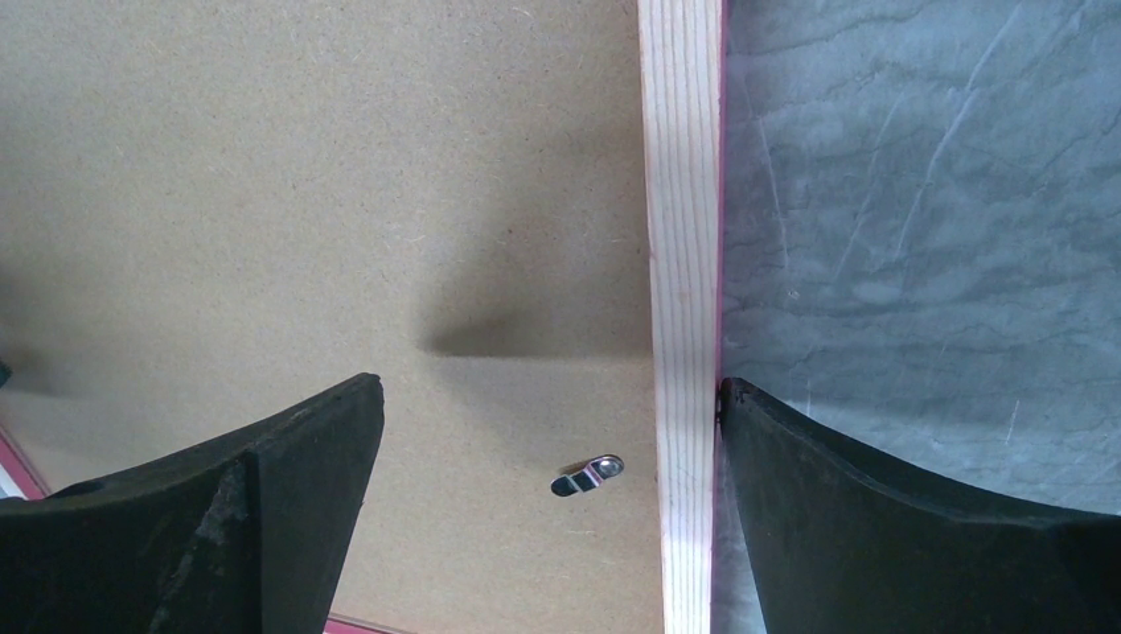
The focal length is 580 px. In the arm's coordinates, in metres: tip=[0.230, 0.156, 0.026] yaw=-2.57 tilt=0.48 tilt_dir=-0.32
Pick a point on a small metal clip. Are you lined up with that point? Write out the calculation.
Small metal clip: at (586, 474)
Going straight down, the gripper lands at: (571, 350)
Error right in the picture: about 0.005 m
Error up in the picture: about -0.044 m
Picture right, in the arm's axes = (cos(yaw), sin(yaw)) = (cos(-2.57), sin(-2.57)) = (-0.841, -0.541)
Picture up, in the arm's axes = (-sin(yaw), cos(yaw)) = (0.541, -0.841)
Move = error right * picture right + error up * picture up = 0.005 * (-0.841, -0.541) + (-0.044) * (0.541, -0.841) = (-0.028, 0.034) m
New position = tip + move = (0.230, 0.156) + (-0.028, 0.034) = (0.202, 0.190) m
Length of the move = sqrt((-0.028)^2 + 0.034^2) = 0.044 m
Lined up (within 0.02 m)? 0.044 >= 0.02, so no
